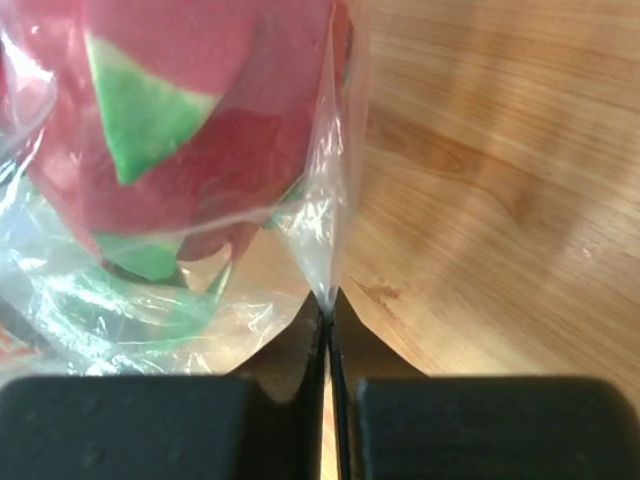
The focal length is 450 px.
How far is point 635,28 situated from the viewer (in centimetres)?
11.1

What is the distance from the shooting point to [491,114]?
0.143 metres

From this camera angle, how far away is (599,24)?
0.118 meters

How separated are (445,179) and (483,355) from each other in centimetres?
6.3

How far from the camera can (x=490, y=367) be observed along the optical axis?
149mm

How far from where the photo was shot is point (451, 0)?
6.02 inches

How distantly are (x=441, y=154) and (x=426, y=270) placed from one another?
4.3cm

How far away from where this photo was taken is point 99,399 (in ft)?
0.109

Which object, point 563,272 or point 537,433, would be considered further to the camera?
point 563,272

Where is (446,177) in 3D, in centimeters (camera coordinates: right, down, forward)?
(4.5, -2.2, 15.8)

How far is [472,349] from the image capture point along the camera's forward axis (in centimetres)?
15.4

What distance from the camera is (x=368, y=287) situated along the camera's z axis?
0.633ft

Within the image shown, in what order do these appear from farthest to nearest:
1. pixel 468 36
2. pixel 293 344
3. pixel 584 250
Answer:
pixel 468 36 > pixel 584 250 > pixel 293 344

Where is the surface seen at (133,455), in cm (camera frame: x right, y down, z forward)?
(-1.3, 1.5, 3.1)

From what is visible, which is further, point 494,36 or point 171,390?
point 494,36

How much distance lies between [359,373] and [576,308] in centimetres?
8.2

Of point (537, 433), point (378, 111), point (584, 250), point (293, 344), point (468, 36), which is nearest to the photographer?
point (537, 433)

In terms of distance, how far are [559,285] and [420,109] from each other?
80mm

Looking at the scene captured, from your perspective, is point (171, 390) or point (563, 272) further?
point (563, 272)

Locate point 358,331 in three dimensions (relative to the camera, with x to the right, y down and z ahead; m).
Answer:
(0.009, 0.021, 0.104)

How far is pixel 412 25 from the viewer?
16.7 cm

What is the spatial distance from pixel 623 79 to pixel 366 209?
102mm
